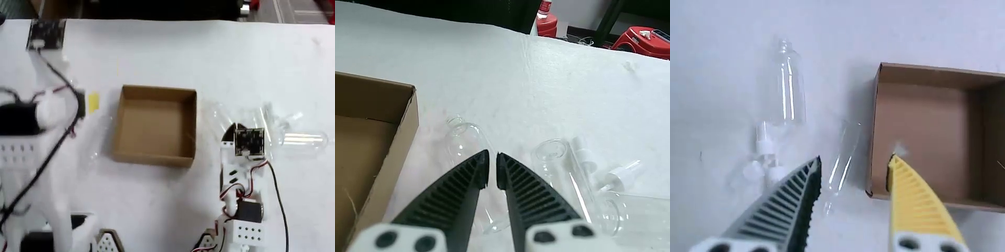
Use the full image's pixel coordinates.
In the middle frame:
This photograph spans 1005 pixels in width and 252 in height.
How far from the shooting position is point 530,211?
0.091m

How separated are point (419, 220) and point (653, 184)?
25.8 cm

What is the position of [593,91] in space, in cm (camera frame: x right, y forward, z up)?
(12.7, 35.1, 5.0)

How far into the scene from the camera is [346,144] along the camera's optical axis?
217mm

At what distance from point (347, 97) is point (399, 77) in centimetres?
8.4

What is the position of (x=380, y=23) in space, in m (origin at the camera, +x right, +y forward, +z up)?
(-0.197, 0.365, 0.158)

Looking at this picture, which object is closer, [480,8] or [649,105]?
[649,105]

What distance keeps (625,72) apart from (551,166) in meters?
0.264

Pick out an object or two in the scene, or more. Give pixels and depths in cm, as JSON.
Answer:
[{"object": "short bottle", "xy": [465, 139], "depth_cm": 24.8}, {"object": "open-mouthed bottle", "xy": [552, 154], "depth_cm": 25.7}]

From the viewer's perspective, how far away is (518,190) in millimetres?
104

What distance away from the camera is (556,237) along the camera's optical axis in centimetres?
7.2

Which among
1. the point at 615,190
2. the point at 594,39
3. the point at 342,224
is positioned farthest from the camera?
the point at 594,39

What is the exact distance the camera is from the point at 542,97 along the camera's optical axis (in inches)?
12.59

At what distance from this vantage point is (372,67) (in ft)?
0.974

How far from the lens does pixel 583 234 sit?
0.239 ft

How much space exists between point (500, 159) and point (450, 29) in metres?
0.330

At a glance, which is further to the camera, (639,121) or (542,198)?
(639,121)

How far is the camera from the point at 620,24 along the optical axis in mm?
1665
